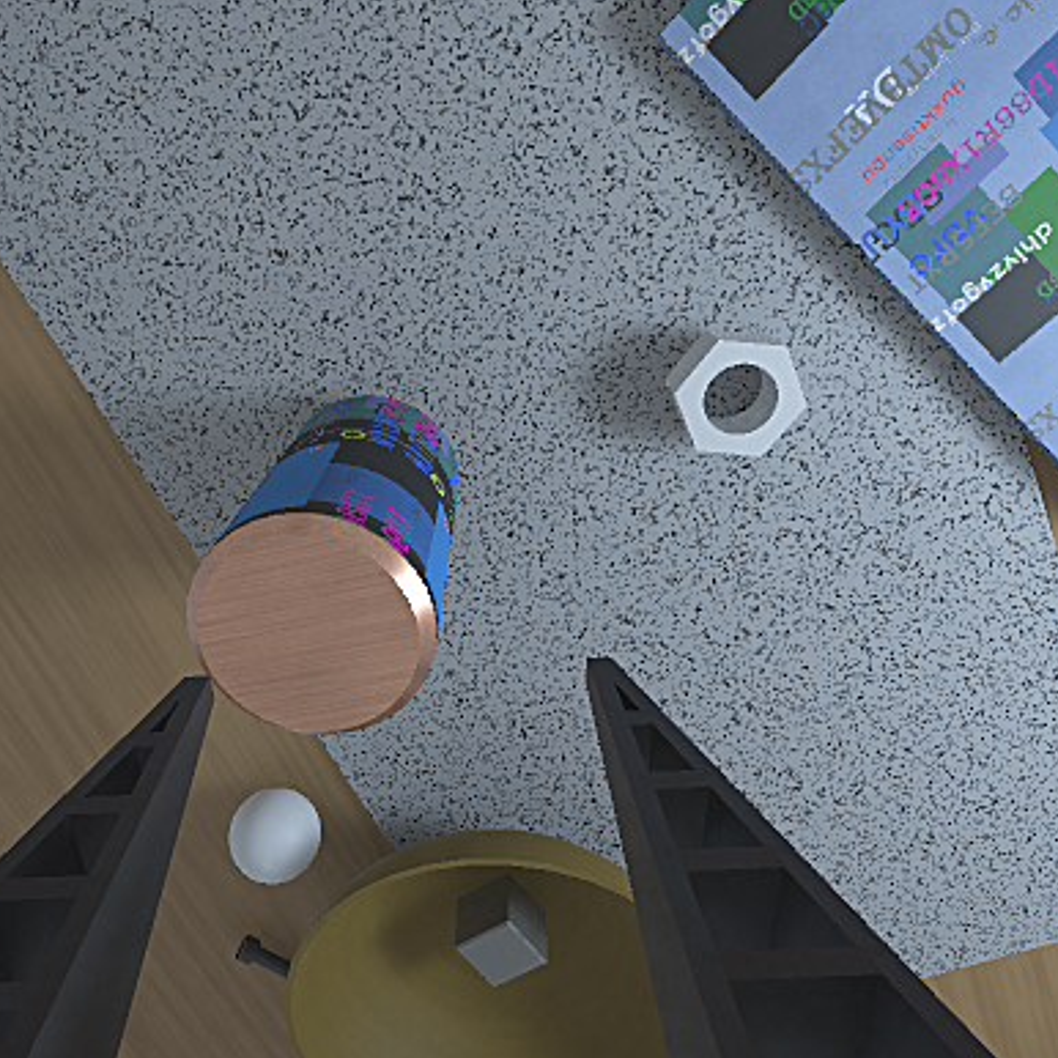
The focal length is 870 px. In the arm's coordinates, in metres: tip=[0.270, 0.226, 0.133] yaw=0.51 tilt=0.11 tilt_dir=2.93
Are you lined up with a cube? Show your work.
Cube: pixel (500, 930)
Going straight down, the gripper lands at: (456, 399)
Offset right in the picture ≈ 0.013 m
Offset up in the picture ≈ -0.227 m
Picture right, in the arm's axes = (cos(yaw), sin(yaw)) = (cos(0.51), sin(0.51)) = (0.873, 0.488)
Picture up, in the arm's axes = (-sin(yaw), cos(yaw)) = (-0.488, 0.873)
Move = offset right × picture right + offset up × picture up = 0.013 × (0.873, 0.488) + (-0.227) × (-0.488, 0.873) = (0.122, -0.192) m
New position = tip + move = (0.270, 0.226) + (0.122, -0.192) = (0.392, 0.034) m
Distance to move = √(0.122² + (-0.192)²) = 0.227 m
Lined up (within 0.02 m)? 0.227 ≥ 0.02, so no
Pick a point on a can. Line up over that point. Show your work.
Can: pixel (333, 571)
Going straight down, the gripper lands at: (456, 399)
Offset right in the picture ≈ -0.024 m
Offset up in the picture ≈ -0.011 m
Picture right, in the arm's axes = (cos(yaw), sin(yaw)) = (cos(0.51), sin(0.51)) = (0.873, 0.488)
Picture up, in the arm's axes = (-sin(yaw), cos(yaw)) = (-0.488, 0.873)
Move = offset right × picture right + offset up × picture up = -0.024 × (0.873, 0.488) + (-0.011) × (-0.488, 0.873) = (-0.016, -0.021) m
New position = tip + move = (0.270, 0.226) + (-0.016, -0.021) = (0.254, 0.205) m
Distance to move = √((-0.016)² + (-0.021)²) = 0.026 m
Lined up already (within 0.02 m)? 0.026 ≥ 0.02, so no
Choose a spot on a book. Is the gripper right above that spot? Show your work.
Book: pixel (1053, 130)
Going straight down, the gripper lands at: (456, 399)
Offset right in the picture ≈ 0.186 m
Offset up in the picture ≈ 0.082 m
Picture right, in the arm's axes = (cos(yaw), sin(yaw)) = (cos(0.51), sin(0.51)) = (0.873, 0.488)
Picture up, in the arm's axes = (-sin(yaw), cos(yaw)) = (-0.488, 0.873)
Move = offset right × picture right + offset up × picture up = 0.186 × (0.873, 0.488) + 0.082 × (-0.488, 0.873) = (0.122, 0.162) m
New position = tip + move = (0.270, 0.226) + (0.122, 0.162) = (0.392, 0.388) m
Distance to move = √(0.122² + 0.162²) = 0.203 m
Lined up (within 0.02 m)? 0.203 ≥ 0.02, so no
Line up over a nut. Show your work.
Nut: pixel (766, 407)
Going straight down, the gripper lands at: (456, 399)
Offset right in the picture ≈ 0.109 m
Offset up in the picture ≈ -0.002 m
Picture right, in the arm's axes = (cos(yaw), sin(yaw)) = (cos(0.51), sin(0.51)) = (0.873, 0.488)
Picture up, in the arm's axes = (-sin(yaw), cos(yaw)) = (-0.488, 0.873)
Move = offset right × picture right + offset up × picture up = 0.109 × (0.873, 0.488) + (-0.002) × (-0.488, 0.873) = (0.096, 0.051) m
New position = tip + move = (0.270, 0.226) + (0.096, 0.051) = (0.366, 0.277) m
Distance to move = √(0.096² + 0.051²) = 0.109 m
Lined up already (within 0.02 m)? 0.109 ≥ 0.02, so no
